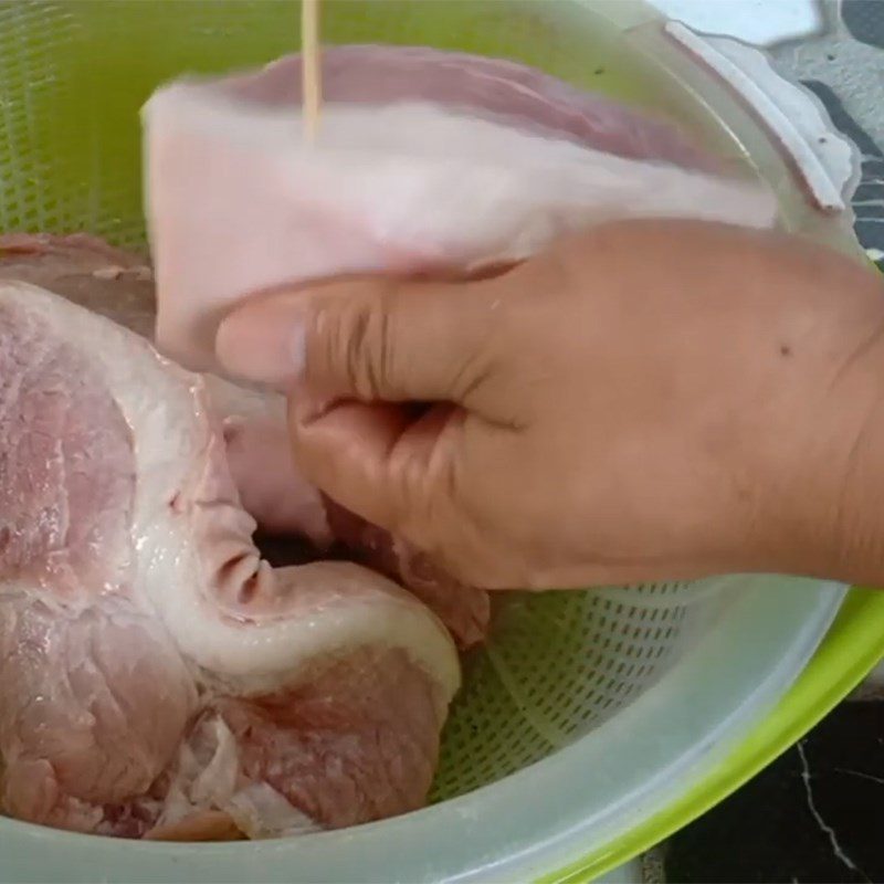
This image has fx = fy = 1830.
How far does the raw pork meat at (396,175) lie from the point of view of this shot in cm?
=> 38.9
